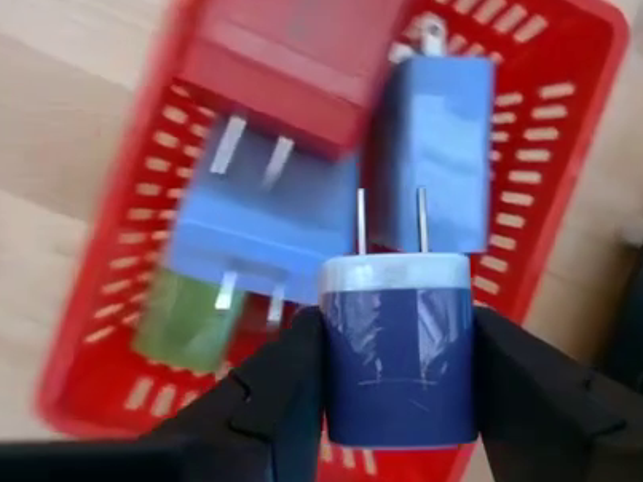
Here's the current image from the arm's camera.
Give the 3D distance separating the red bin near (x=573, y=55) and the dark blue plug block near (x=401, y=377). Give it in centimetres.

11.0 cm

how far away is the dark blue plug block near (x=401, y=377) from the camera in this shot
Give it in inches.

3.5 in

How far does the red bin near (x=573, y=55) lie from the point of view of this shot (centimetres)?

14.2 cm

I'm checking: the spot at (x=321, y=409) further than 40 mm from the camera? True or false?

True

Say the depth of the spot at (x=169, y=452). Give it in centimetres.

3.5 cm

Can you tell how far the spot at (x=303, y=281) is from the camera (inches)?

5.4 in

